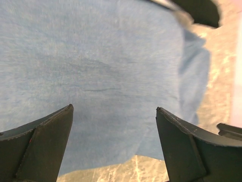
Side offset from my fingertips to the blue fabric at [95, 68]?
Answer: 2.1 inches to the left, more or less.
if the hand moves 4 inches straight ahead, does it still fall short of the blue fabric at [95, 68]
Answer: yes
